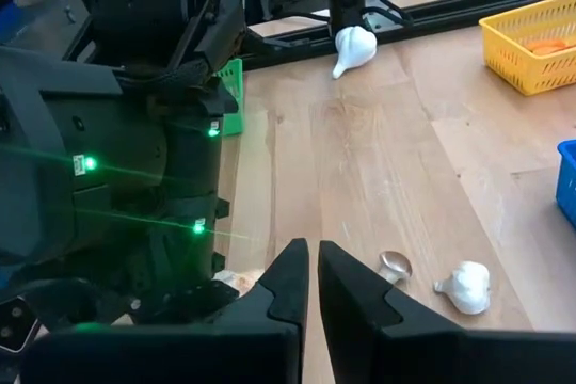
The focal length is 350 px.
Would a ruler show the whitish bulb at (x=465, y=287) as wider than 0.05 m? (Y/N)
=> N
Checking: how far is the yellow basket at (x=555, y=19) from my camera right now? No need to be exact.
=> Approx. 0.44 m
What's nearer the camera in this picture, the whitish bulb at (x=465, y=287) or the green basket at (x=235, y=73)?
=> The whitish bulb
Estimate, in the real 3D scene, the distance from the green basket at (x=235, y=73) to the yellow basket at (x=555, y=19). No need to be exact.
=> Approx. 0.42 m
